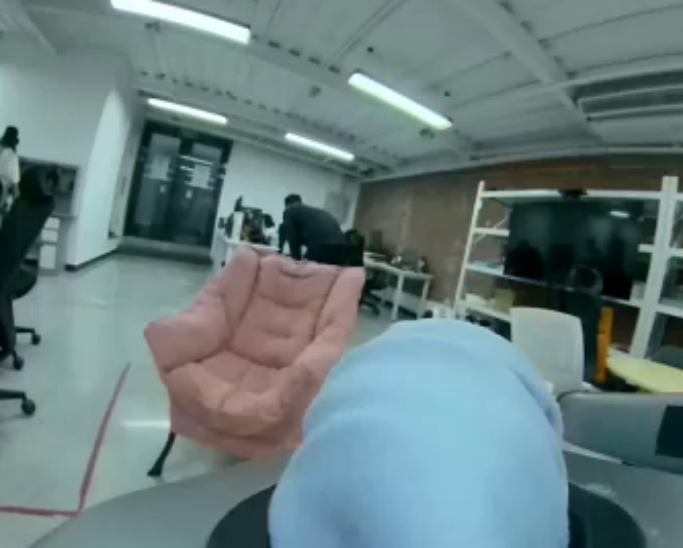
Input: For the log: distance between the armchair seen at 257,345 and the point at 400,122 in m? A rough figure will do.
Output: About 4.1 m.
Input: which of the armchair seen at 257,345 and the point at 259,261 does the camera see from farther away
Output: It would be the point at 259,261.
Input: what is distance of the point at 245,218 to the camera
(in m) A rough figure will do.
Output: Roughly 3.6 m.
Input: Measure the point at 524,251 to the point at 259,261, straight line. (in m) A rough figure will do.
Output: About 2.2 m, straight-line.
Input: If I'm looking through this camera, how far away is the point at 400,122 in m? A rough figure will do.
Output: Looks like 4.3 m.
Input: From this vantage point, how far off is the point at 327,177 in m? A rough figure will do.
Output: Approximately 6.4 m.
